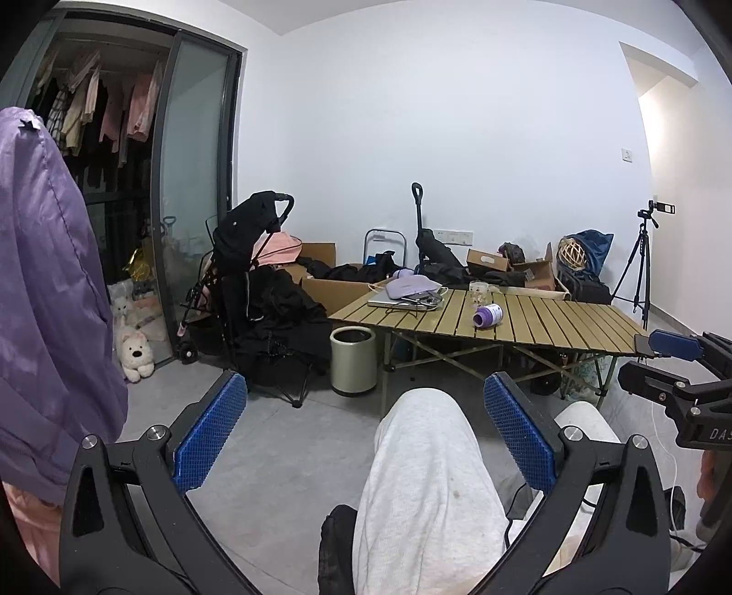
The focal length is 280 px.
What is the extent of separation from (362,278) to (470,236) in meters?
0.752

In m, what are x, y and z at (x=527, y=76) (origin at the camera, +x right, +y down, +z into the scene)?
(1.085, -1.421, 1.205)

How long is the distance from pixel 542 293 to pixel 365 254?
1203mm

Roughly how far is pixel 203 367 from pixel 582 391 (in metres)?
2.093

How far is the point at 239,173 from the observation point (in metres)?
1.796

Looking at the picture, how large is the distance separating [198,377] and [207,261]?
0.649 m

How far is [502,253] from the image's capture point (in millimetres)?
1503

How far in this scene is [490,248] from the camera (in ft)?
5.287

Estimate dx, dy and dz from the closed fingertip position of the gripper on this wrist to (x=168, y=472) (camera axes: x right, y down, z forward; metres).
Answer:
(-0.050, 0.012, -0.082)

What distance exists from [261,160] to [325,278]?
4.048 feet

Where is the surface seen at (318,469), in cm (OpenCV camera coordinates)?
(-15.0, 60.9, 82.4)

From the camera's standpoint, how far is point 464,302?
1.045 m

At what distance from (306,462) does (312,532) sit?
301 millimetres

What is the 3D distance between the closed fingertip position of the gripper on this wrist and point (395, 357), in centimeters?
92.0

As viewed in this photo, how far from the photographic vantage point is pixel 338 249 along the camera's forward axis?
2030 millimetres

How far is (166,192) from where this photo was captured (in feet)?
4.459

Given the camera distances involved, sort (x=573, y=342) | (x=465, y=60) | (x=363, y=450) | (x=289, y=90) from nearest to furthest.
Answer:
1. (x=573, y=342)
2. (x=363, y=450)
3. (x=465, y=60)
4. (x=289, y=90)

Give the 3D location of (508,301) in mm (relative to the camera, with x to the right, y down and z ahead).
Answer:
(595, 38, 1046)

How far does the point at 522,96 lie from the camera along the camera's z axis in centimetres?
127.0

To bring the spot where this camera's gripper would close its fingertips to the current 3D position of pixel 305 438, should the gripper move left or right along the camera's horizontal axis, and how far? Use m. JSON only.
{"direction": "left", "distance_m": 0.220}

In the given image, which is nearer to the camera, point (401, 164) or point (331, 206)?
point (401, 164)

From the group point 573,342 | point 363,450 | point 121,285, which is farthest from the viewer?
point 121,285

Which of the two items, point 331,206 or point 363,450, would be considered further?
point 331,206

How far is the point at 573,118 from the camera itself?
1163 millimetres

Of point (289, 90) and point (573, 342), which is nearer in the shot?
point (573, 342)

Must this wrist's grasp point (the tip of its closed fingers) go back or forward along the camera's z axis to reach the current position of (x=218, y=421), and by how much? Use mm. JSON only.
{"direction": "back", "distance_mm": 47}

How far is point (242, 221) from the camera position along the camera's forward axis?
1.075 m
